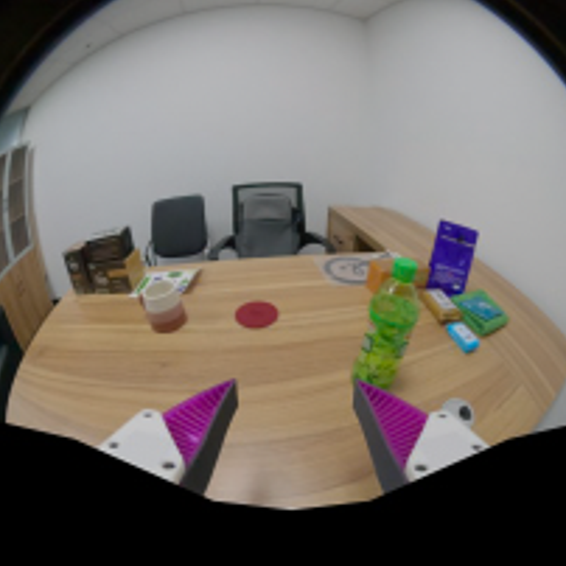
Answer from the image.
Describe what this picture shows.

A wide-angle view from a two-fingered gripper shows a wooden table with a bottle, a cup, a red disc and several packages on it, with office chairs behind.

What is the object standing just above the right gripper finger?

a green plastic bottle

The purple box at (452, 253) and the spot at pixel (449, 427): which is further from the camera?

purple box at (452, 253)

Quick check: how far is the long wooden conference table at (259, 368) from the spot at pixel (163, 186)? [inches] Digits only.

63.8

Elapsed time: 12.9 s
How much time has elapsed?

12.9 s

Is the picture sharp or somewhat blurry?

somewhat blurry

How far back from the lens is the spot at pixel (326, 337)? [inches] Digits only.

17.3

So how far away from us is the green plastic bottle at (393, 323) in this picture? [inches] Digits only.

9.9

